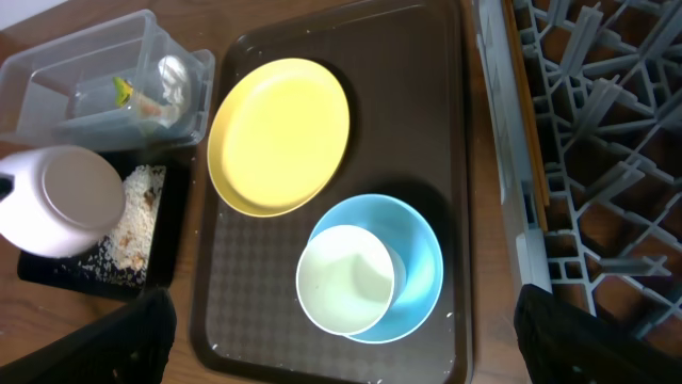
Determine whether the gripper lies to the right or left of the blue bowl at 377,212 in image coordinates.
left

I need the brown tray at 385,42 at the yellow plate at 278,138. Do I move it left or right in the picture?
left

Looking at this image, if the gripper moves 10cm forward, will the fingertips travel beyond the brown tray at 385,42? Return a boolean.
false

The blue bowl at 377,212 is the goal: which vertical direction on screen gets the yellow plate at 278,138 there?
down

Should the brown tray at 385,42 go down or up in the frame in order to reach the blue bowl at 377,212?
down

